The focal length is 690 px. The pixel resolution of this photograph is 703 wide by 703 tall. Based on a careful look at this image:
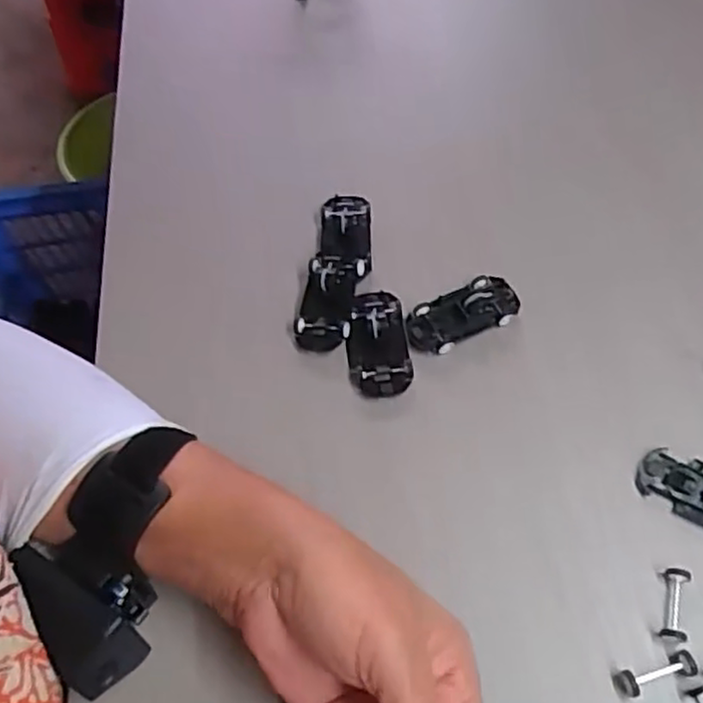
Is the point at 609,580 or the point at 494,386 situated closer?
the point at 609,580

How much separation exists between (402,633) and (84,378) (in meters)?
0.193

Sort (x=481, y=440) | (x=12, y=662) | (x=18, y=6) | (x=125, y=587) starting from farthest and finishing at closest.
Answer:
(x=18, y=6) → (x=481, y=440) → (x=125, y=587) → (x=12, y=662)

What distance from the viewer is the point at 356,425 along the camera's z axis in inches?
14.24

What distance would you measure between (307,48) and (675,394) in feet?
1.261

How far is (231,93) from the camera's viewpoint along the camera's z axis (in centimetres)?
62.4

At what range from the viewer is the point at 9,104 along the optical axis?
1527 millimetres

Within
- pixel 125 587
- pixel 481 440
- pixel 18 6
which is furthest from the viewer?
pixel 18 6

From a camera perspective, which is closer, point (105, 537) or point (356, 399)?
point (105, 537)

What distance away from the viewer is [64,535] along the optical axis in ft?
1.020

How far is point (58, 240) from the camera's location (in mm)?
976

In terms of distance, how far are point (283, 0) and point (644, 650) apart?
51.6 centimetres

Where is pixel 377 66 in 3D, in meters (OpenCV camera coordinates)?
(0.021, -0.228, 0.549)

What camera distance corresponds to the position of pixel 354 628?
24.0 centimetres

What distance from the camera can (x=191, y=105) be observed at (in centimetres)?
65.1

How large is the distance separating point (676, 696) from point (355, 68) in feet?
1.562

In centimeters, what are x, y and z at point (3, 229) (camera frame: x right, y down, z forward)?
(-46.0, -16.3, 93.7)

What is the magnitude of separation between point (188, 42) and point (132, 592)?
1.602 feet

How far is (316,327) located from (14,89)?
146.0cm

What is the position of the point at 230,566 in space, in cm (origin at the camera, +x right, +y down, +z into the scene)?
(-4.7, 8.4, 27.4)

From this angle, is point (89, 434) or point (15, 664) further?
point (89, 434)

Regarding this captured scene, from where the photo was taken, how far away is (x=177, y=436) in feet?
1.033

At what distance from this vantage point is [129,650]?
288 millimetres
